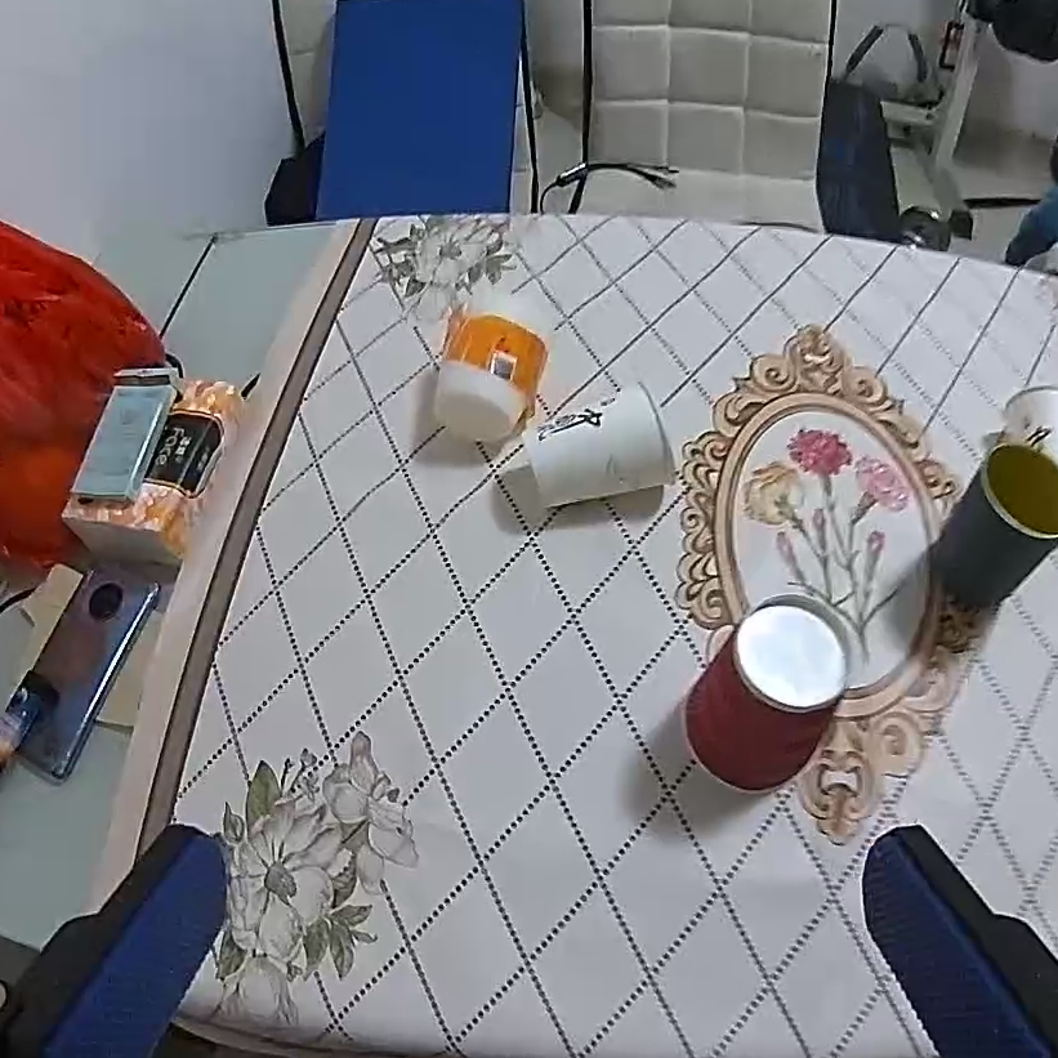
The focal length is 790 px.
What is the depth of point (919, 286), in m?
0.652
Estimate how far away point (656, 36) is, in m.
1.042
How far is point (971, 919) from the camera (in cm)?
8.4
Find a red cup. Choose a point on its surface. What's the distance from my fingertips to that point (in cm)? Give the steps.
Where the fingertips would meet: at (538, 807), depth ≈ 13.1 cm
Red cup: at (760, 691), depth ≈ 36.9 cm
Forward = object depth - fingertip depth = 36.9 - 13.1 = 23.8 cm
Right of the fingertips ≈ 10.6 cm
Down from the fingertips ≈ 0.9 cm
Total distance = sqrt(forward^2 + right^2 + down^2) = sqrt(23.8^2 + 10.6^2 + 0.9^2) = 26.1 cm
